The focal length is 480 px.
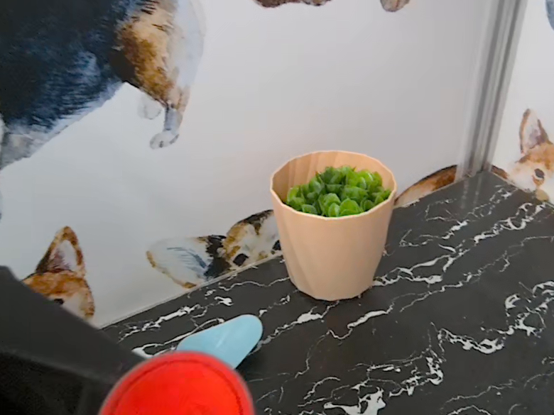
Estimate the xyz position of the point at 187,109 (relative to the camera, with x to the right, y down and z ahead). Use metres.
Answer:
(-0.094, -0.095, 0.529)

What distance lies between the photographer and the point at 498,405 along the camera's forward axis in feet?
1.345

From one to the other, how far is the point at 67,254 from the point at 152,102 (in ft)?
0.598

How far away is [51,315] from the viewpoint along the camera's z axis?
0.414 ft

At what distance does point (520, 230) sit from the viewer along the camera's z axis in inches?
23.85

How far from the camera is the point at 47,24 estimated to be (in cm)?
44.3

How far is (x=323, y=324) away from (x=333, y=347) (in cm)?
3.1

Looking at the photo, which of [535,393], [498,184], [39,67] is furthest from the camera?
[498,184]

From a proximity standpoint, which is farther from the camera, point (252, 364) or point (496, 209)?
point (496, 209)

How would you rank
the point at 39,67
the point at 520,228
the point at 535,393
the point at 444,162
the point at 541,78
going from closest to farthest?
the point at 535,393
the point at 39,67
the point at 520,228
the point at 541,78
the point at 444,162

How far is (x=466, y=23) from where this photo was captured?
2.134ft

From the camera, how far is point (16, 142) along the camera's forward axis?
0.470 metres

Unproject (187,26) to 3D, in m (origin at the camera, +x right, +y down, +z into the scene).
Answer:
(-0.087, -0.164, 0.493)

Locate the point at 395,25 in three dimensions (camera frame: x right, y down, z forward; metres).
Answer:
(0.148, -0.208, 0.600)

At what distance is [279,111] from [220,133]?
3.00 inches

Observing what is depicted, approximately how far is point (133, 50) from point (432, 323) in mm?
396

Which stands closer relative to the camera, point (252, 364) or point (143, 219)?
point (252, 364)

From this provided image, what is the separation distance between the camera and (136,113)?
0.506 metres

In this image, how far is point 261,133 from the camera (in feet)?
1.905

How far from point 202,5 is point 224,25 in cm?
2.9

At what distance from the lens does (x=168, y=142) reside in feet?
1.756

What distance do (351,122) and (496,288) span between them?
266 millimetres

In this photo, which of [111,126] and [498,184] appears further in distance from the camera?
[498,184]
